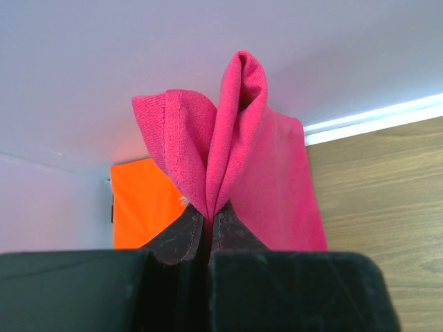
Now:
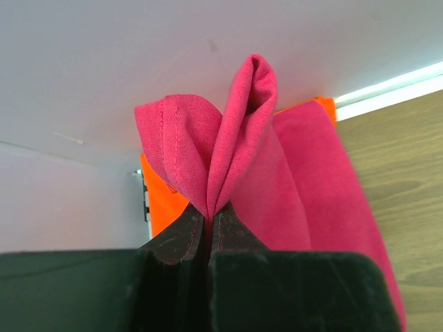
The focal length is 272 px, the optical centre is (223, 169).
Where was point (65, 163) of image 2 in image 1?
[46, 169]
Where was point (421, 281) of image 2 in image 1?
hidden
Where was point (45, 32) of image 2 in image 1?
[38, 90]
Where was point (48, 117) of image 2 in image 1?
[35, 137]
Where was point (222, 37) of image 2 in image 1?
hidden
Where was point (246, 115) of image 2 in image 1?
moved
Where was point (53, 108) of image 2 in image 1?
[40, 131]
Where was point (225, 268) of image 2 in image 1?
on the gripper
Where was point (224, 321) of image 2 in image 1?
on the gripper
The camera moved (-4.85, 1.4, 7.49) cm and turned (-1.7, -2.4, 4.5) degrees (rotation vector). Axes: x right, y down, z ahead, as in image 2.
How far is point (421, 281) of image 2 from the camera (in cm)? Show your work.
In image 1: hidden, so can't triangulate
Depth ≈ 20.6 cm
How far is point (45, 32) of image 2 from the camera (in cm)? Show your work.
In image 1: (38, 90)
Lens distortion: small
Without the rotation = (38, 90) rotated by (1.7, 2.4, -4.5) degrees = (47, 98)
Disparity in y = 98 - 32 = 66 px
Pixels from centre = 98 - 169 = -71 px
Depth = (focal length * move down - pixels from centre * move ahead) / disparity = (272 * 1.4 - (-71) * 7.49) / 66 = (380.8 - (-531.79)) / 66 = 912.59 / 66 = 13.8 cm
